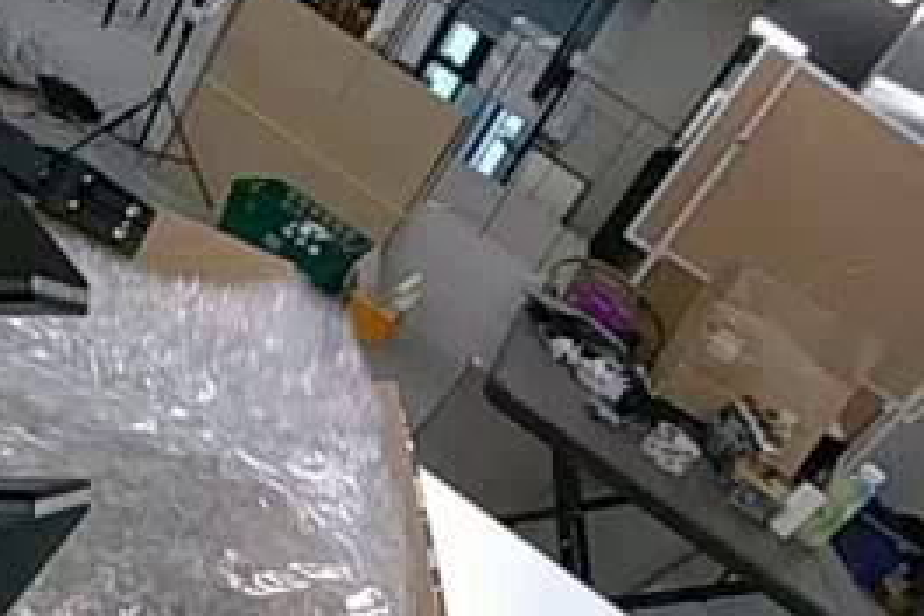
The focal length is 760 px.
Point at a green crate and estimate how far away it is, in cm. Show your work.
Position in the image: (292, 229)
Endpoints: (232, 191), (350, 265)
Size in the image = sqrt((350 - 232)^2 + (265 - 191)^2) = 139 px
True size: about 59.4 cm
Depth = focal length * true size / size in the image = 760 * 59.4 / 139 = 324.8 cm
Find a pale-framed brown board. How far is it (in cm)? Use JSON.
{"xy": [869, 222], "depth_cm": 297.7}
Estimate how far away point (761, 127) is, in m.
2.971
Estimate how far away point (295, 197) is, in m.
3.351
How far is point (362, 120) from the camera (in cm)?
330.0
